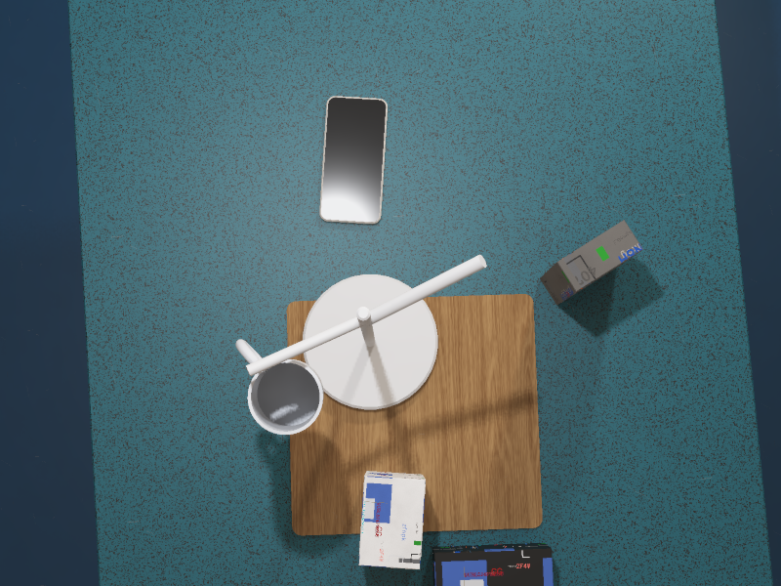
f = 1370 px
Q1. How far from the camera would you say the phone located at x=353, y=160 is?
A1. About 1.64 m

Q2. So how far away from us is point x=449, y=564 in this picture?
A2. About 1.53 m

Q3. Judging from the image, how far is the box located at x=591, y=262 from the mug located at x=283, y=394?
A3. About 0.36 m

